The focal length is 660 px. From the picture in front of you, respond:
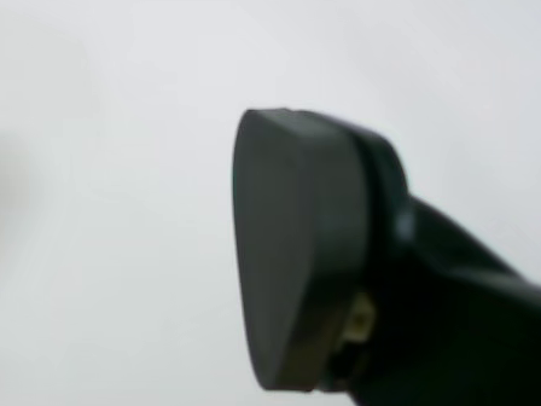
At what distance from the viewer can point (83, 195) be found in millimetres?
176

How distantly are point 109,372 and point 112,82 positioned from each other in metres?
0.084

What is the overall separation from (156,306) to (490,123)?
9.5 centimetres

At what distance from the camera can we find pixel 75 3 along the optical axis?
0.165m

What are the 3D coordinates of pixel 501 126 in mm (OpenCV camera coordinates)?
(51, -18, 171)

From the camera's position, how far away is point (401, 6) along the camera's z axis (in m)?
0.166

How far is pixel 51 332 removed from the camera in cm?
18.5

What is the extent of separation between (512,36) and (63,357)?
0.142 meters

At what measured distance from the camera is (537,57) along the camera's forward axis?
168 millimetres

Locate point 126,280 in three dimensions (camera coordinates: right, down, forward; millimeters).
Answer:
(-40, 22, 181)

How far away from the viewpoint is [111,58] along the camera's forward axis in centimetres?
16.8

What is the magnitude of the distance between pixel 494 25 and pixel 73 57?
0.100 metres

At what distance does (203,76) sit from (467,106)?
0.062 meters

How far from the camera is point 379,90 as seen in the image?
17.0 cm

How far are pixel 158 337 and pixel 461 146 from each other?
92 mm

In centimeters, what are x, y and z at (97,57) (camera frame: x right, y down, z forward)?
(-4.5, -3.8, 16.8)

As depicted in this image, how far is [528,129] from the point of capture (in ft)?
0.561

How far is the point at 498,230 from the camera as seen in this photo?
0.177 meters
